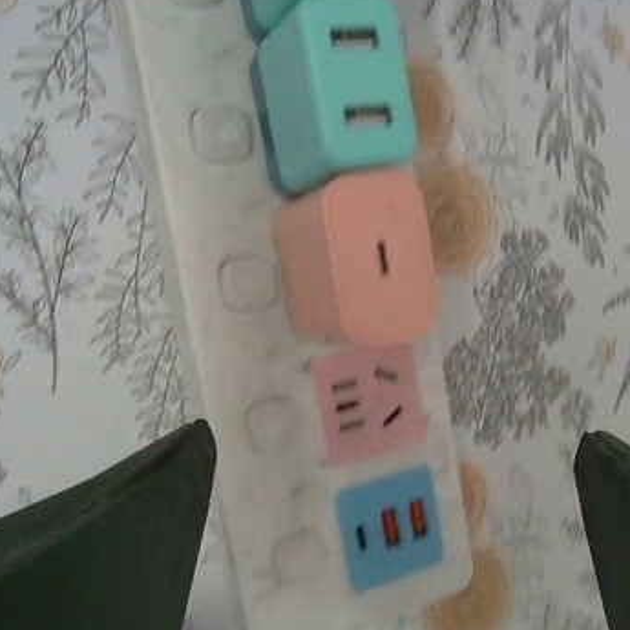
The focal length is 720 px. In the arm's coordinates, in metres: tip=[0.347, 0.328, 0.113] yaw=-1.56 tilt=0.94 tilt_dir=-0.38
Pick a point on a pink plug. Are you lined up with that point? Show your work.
Pink plug: at (357, 258)
Where the gripper would land if it went straight down: (287, 412)
Gap right in the image: about 0.003 m
Gap up in the image: about 0.042 m
Image right, in the arm's axes = (cos(yaw), sin(yaw)) = (cos(-1.56), sin(-1.56)) = (0.011, -1.000)
Image up, in the arm's axes = (-sin(yaw), cos(yaw)) = (1.000, 0.011)
Move = gap right * image right + gap up * image up = 0.003 * (0.011, -1.000) + 0.042 * (1.000, 0.011) = (0.042, -0.003) m
New position = tip + move = (0.347, 0.328) + (0.042, -0.003) = (0.389, 0.325) m
Distance to move = sqrt(0.042^2 + (-0.003)^2) = 0.042 m
Lined up (within 0.02 m)? 0.042 >= 0.02, so no
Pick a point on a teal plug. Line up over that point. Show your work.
Teal plug: at (335, 92)
Where the gripper would land if it went straight down: (287, 412)
Gap right in the image: about -0.004 m
Gap up in the image: about 0.079 m
Image right, in the arm's axes = (cos(yaw), sin(yaw)) = (cos(-1.56), sin(-1.56)) = (0.011, -1.000)
Image up, in the arm's axes = (-sin(yaw), cos(yaw)) = (1.000, 0.011)
Move = gap right * image right + gap up * image up = -0.004 * (0.011, -1.000) + 0.079 * (1.000, 0.011) = (0.079, 0.005) m
New position = tip + move = (0.347, 0.328) + (0.079, 0.005) = (0.426, 0.333) m
Distance to move = sqrt(0.079^2 + 0.005^2) = 0.079 m
Lined up already (within 0.02 m)? 0.079 >= 0.02, so no
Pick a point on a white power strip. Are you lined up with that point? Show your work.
White power strip: at (207, 283)
Where the gripper would land if it went straight down: (287, 412)
Gap right in the image: about -0.024 m
Gap up in the image: about 0.037 m
Image right, in the arm's axes = (cos(yaw), sin(yaw)) = (cos(-1.56), sin(-1.56)) = (0.011, -1.000)
Image up, in the arm's axes = (-sin(yaw), cos(yaw)) = (1.000, 0.011)
Move = gap right * image right + gap up * image up = -0.024 * (0.011, -1.000) + 0.037 * (1.000, 0.011) = (0.037, 0.024) m
New position = tip + move = (0.347, 0.328) + (0.037, 0.024) = (0.384, 0.352) m
Distance to move = sqrt(0.037^2 + 0.024^2) = 0.044 m
Lined up (within 0.02 m)? 0.044 >= 0.02, so no
